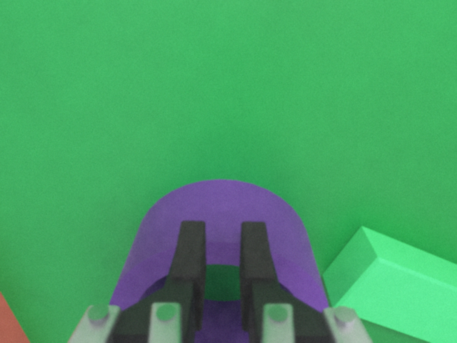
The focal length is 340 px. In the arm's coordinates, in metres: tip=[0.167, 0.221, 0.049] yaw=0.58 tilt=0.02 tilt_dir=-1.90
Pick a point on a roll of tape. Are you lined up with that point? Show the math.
Roll of tape: at (222, 248)
Going straight down, the gripper lands at: (226, 165)
Offset right in the image ≈ 0.000 m
Offset up in the image ≈ -0.011 m
Image right, in the arm's axes = (cos(yaw), sin(yaw)) = (cos(0.58), sin(0.58)) = (0.836, 0.548)
Image up, in the arm's axes = (-sin(yaw), cos(yaw)) = (-0.548, 0.836)
Move = offset right · image right + offset up · image up = 0.000 · (0.836, 0.548) + (-0.011) · (-0.548, 0.836) = (0.006, -0.009) m
Goal = tip + move = (0.167, 0.221) + (0.006, -0.009) = (0.173, 0.212) m
Length of the move = √(0.006² + (-0.009)²) = 0.011 m
Lined up (within 0.02 m)? 0.011 < 0.02, so yes
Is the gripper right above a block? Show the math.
Block: at (395, 286)
Going straight down, the gripper lands at: (226, 165)
Offset right in the image ≈ 0.084 m
Offset up in the image ≈ -0.052 m
Image right, in the arm's axes = (cos(yaw), sin(yaw)) = (cos(0.58), sin(0.58)) = (0.836, 0.548)
Image up, in the arm's axes = (-sin(yaw), cos(yaw)) = (-0.548, 0.836)
Move = offset right · image right + offset up · image up = 0.084 · (0.836, 0.548) + (-0.052) · (-0.548, 0.836) = (0.099, 0.003) m
Goal = tip + move = (0.167, 0.221) + (0.099, 0.003) = (0.266, 0.224) m
Length of the move = √(0.099² + 0.003²) = 0.099 m
Lined up (within 0.02 m)? 0.099 ≥ 0.02, so no
